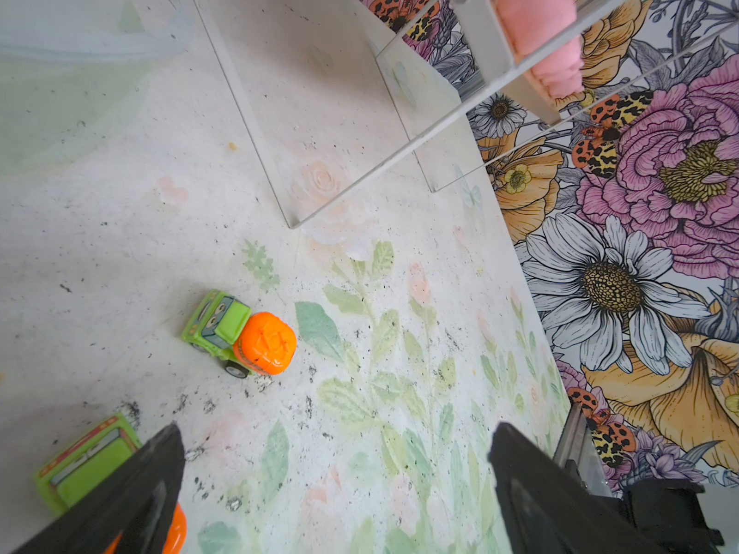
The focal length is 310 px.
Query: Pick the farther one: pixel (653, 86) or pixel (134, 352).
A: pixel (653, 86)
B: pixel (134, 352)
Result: A
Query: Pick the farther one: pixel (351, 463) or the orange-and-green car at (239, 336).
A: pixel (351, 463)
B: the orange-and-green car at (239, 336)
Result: A
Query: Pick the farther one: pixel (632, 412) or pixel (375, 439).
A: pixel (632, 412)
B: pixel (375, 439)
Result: A
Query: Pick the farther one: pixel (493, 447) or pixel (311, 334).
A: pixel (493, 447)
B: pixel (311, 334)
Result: B
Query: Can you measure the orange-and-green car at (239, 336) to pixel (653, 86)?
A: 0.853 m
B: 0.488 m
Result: A
